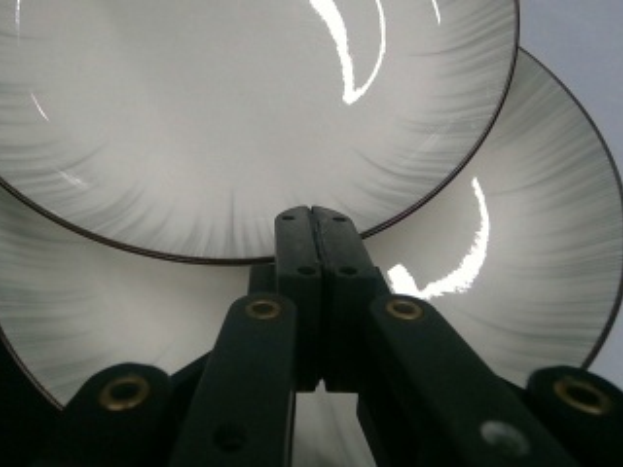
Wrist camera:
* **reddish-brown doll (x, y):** Not found.
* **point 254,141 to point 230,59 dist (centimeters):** 4
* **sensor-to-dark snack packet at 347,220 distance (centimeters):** Not found.
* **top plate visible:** True.
